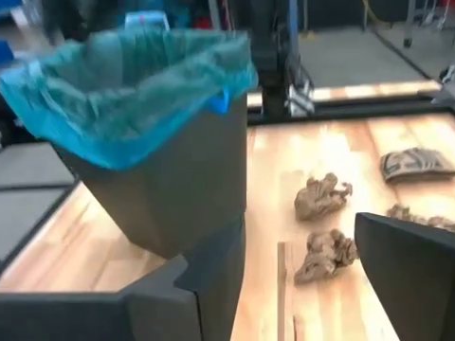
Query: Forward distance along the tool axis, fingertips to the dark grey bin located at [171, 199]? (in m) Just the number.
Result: 0.19
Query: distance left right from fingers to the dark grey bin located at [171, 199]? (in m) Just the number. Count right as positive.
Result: -0.11
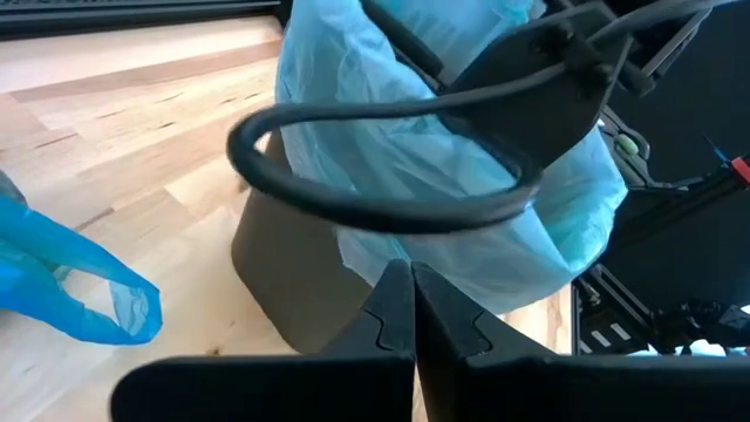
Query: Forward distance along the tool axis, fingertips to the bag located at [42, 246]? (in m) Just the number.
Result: 0.08
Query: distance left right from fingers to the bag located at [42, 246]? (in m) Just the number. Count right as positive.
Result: -0.18
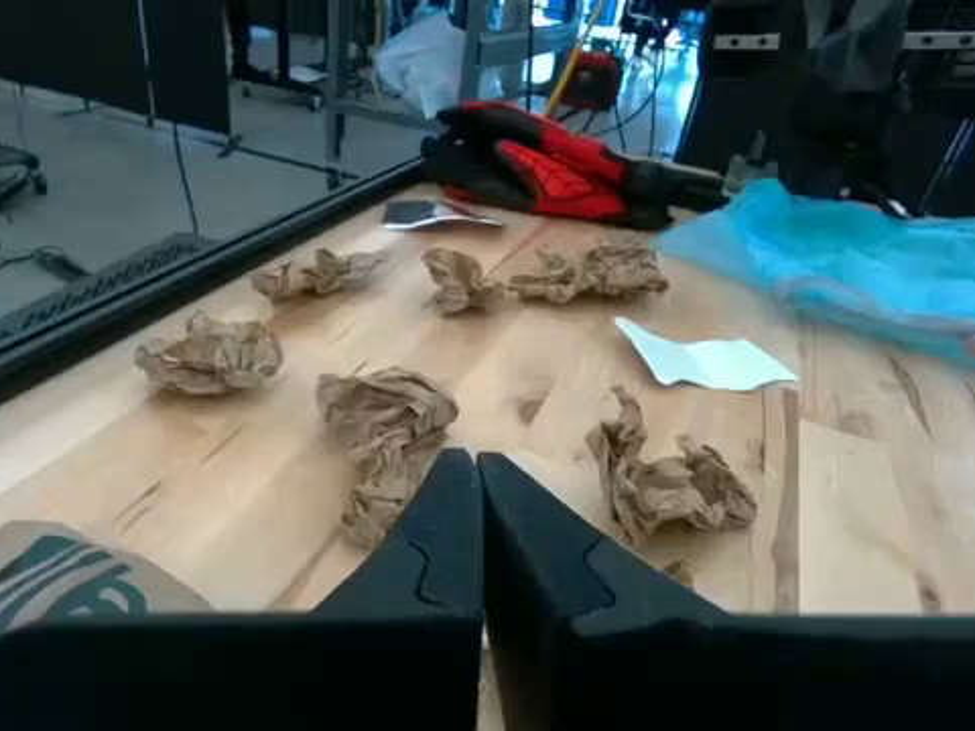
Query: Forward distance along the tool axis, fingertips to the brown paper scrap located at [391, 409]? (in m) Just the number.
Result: 0.18
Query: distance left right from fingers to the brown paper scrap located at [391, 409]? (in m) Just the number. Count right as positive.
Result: -0.03
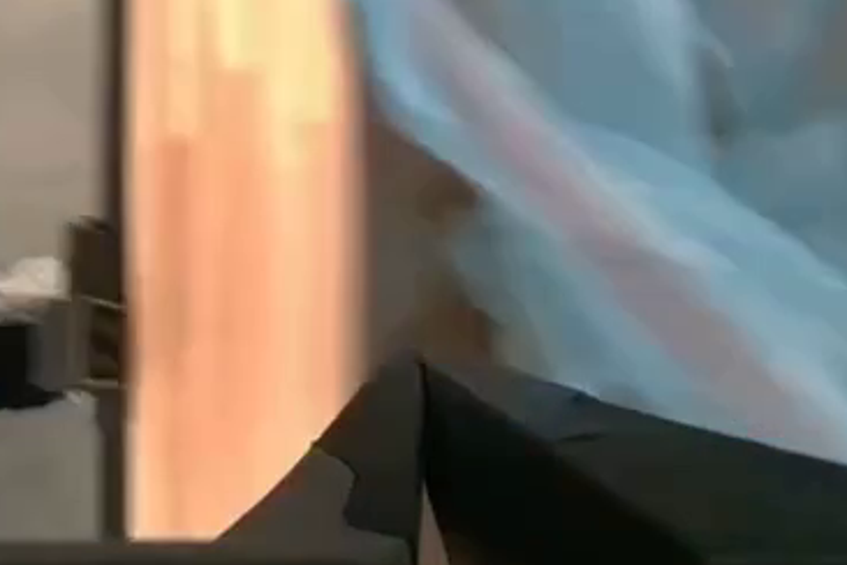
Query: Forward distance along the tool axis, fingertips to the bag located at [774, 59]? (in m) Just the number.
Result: 0.23
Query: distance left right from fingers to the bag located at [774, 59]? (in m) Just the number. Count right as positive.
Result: 0.18
